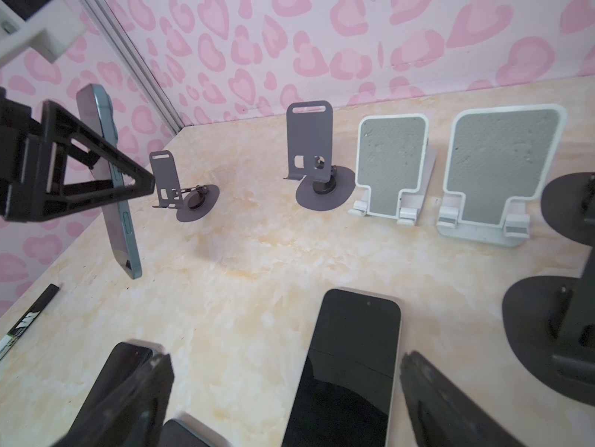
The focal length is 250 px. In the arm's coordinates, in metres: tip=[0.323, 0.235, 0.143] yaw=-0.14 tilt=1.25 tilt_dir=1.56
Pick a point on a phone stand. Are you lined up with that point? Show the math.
Phone stand: pixel (324, 190)
Where the gripper would land if lowered straight down: (348, 423)
Offset right in the picture: about 0.010 m, ignoring height (the point only appears left of the landing spot because of the viewpoint)
Offset up in the picture: about 0.241 m
Picture right, in the arm's axes = (cos(yaw), sin(yaw)) = (cos(-0.14), sin(-0.14)) = (0.990, -0.140)
Picture up, in the arm's axes = (-sin(yaw), cos(yaw)) = (0.140, 0.990)
Move = offset right * picture right + offset up * picture up = 0.010 * (0.990, -0.140) + 0.241 * (0.140, 0.990) = (0.044, 0.237) m
Target = tip + move = (0.323, 0.235) + (0.044, 0.237) = (0.367, 0.472) m
Length of the move = sqrt(0.044^2 + 0.237^2) = 0.241 m
Lined up (within 0.02 m)? 0.241 >= 0.02, so no
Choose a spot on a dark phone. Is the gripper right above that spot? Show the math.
Dark phone: pixel (128, 356)
Where the gripper would land if lowered straight down: (348, 423)
Offset right in the picture: about -0.235 m
Offset up in the picture: about 0.066 m
Picture right, in the arm's axes = (cos(yaw), sin(yaw)) = (cos(-0.14), sin(-0.14)) = (0.990, -0.140)
Picture up, in the arm's axes = (-sin(yaw), cos(yaw)) = (0.140, 0.990)
Move = offset right * picture right + offset up * picture up = -0.235 * (0.990, -0.140) + 0.066 * (0.140, 0.990) = (-0.223, 0.098) m
Target = tip + move = (0.323, 0.235) + (-0.223, 0.098) = (0.100, 0.333) m
Length of the move = sqrt((-0.223)^2 + 0.098^2) = 0.244 m
Lined up (within 0.02 m)? 0.244 >= 0.02, so no
